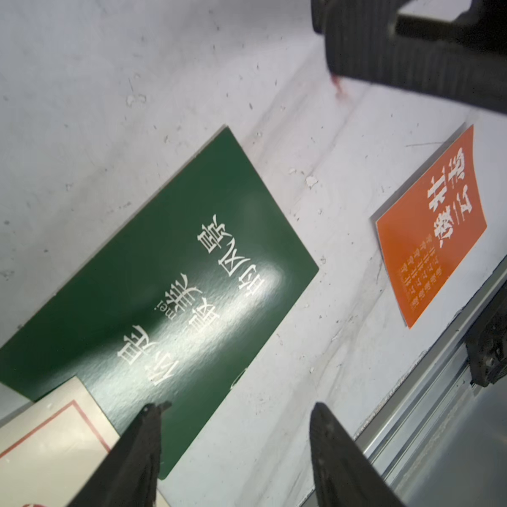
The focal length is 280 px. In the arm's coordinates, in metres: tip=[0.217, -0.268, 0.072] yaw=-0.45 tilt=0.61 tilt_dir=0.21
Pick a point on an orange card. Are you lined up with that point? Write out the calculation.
Orange card: at (431, 227)
Spot straight below the gripper: (173, 351)
Error right in the picture ≈ 0.221 m
Error up in the picture ≈ 0.055 m
Picture right, in the arm's axes = (cos(yaw), sin(yaw)) = (cos(-0.45), sin(-0.45)) = (0.900, -0.435)
Picture up, in the arm's axes = (-sin(yaw), cos(yaw)) = (0.435, 0.900)
Move = error right × picture right + error up × picture up = 0.221 × (0.900, -0.435) + 0.055 × (0.435, 0.900) = (0.223, -0.047) m
Goal = tip + move = (0.217, -0.268) + (0.223, -0.047) = (0.440, -0.315) m
Distance to move = √(0.223² + (-0.047)²) = 0.228 m
Lined up (within 0.02 m)? 0.228 ≥ 0.02, so no
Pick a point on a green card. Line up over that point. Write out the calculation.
Green card: at (160, 321)
Spot straight below the gripper: (173, 351)
Error right in the picture ≈ -0.006 m
Error up in the picture ≈ 0.015 m
Picture right, in the arm's axes = (cos(yaw), sin(yaw)) = (cos(-0.45), sin(-0.45)) = (0.900, -0.435)
Picture up, in the arm's axes = (-sin(yaw), cos(yaw)) = (0.435, 0.900)
Move = error right × picture right + error up × picture up = -0.006 × (0.900, -0.435) + 0.015 × (0.435, 0.900) = (0.001, 0.016) m
Goal = tip + move = (0.217, -0.268) + (0.001, 0.016) = (0.218, -0.252) m
Distance to move = √(0.001² + 0.016²) = 0.016 m
Lined up before moving (within 0.02 m)? 0.016 < 0.02, so yes
